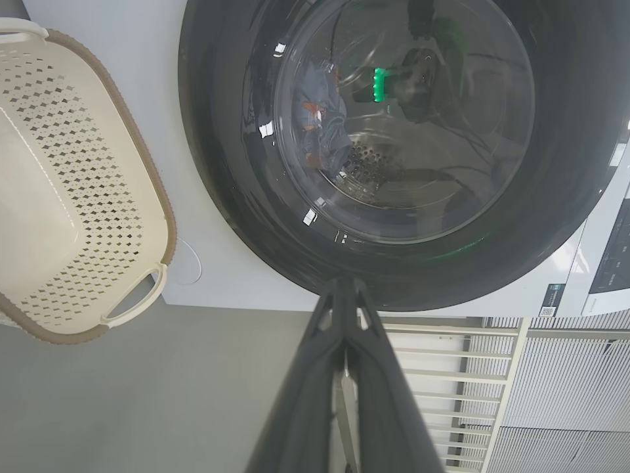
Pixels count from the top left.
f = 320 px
Is distance camera to point (x=12, y=46) smaller than 100 millimeters?
No.

Please determine how far apart point (x=12, y=46) and point (x=34, y=68) are. [mm] A rough figure will do.
48 millimeters.

Distance of point (x=487, y=198) from camera < 870 millimeters?
Yes.

What's the distance from my viewpoint to point (x=221, y=121)? [mm] A rough figure will do.
346 millimeters.

What is the distance between the camera and point (x=333, y=226)? [mm] A rough figure will do.
415 millimeters.

Give me the depth of point (x=34, y=68). [mm] A rough figure will do.
322 millimeters.

What's the as-the-crow-flies distance from point (x=333, y=226) to point (x=221, y=121)? [mm] A rough figure will do.
177 millimeters.

Depth-wise, point (x=195, y=299) or point (x=545, y=75): which comes first?
Point (x=545, y=75).

